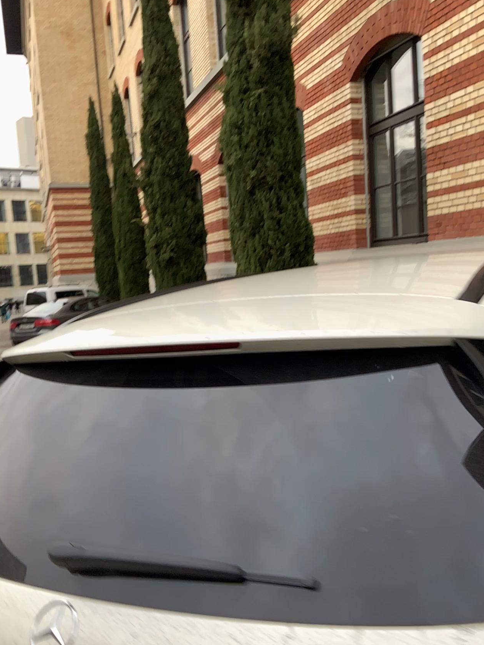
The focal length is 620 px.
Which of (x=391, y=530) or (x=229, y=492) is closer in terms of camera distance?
(x=391, y=530)

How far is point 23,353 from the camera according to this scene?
1.26 meters

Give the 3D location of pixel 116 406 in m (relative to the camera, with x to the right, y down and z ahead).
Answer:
(-0.22, 0.15, 1.08)

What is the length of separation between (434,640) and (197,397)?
1.61ft

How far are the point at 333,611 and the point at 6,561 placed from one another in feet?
1.78

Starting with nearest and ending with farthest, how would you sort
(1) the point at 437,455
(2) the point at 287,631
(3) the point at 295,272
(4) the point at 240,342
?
(2) the point at 287,631
(1) the point at 437,455
(4) the point at 240,342
(3) the point at 295,272

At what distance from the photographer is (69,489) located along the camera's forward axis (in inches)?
39.4

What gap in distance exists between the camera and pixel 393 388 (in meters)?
0.91

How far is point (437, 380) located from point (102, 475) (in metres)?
0.54

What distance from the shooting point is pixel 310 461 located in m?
0.87

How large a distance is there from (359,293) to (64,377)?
0.60m

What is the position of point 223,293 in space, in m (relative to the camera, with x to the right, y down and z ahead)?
(-0.04, -0.07, 1.41)

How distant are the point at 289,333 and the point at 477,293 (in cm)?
41

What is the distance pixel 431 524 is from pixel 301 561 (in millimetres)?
171

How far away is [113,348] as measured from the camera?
1094mm

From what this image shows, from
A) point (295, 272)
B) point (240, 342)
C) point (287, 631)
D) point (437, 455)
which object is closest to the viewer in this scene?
point (287, 631)

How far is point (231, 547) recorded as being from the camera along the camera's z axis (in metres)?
0.82

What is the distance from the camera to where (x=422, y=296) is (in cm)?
110

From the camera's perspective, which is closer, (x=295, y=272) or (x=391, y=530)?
(x=391, y=530)

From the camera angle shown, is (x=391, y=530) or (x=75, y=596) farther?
(x=75, y=596)

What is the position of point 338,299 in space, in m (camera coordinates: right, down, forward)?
(0.18, -0.04, 1.12)

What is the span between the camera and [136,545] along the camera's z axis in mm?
873

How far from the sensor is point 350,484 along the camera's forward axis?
0.83 meters
